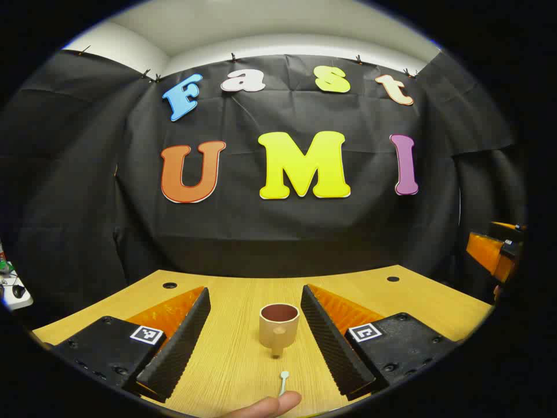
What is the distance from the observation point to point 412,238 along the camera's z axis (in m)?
0.650

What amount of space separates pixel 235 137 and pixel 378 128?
2.032 feet

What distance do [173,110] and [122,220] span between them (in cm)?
62.5

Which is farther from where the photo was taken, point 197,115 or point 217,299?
point 197,115

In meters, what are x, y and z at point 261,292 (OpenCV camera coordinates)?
(-0.047, 0.294, 0.519)

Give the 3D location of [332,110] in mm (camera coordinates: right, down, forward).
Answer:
(254, -497, 694)

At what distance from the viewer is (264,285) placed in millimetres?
577

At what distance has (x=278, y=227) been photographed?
657 mm

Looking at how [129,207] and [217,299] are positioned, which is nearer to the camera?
[217,299]

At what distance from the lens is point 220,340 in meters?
0.276

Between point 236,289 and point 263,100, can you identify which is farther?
point 263,100

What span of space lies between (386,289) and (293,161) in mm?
607

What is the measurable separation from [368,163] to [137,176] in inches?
37.93

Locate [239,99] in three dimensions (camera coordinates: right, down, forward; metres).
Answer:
(-0.155, -0.558, 0.683)

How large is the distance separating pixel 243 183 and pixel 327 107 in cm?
54.4

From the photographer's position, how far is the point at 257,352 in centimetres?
24.9

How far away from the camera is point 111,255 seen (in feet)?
1.786

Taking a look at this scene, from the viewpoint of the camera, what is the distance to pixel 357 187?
675 millimetres

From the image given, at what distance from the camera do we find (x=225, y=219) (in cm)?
64.8

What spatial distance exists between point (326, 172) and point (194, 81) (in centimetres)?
84.8

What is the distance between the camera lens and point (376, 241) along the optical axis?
2.205 ft
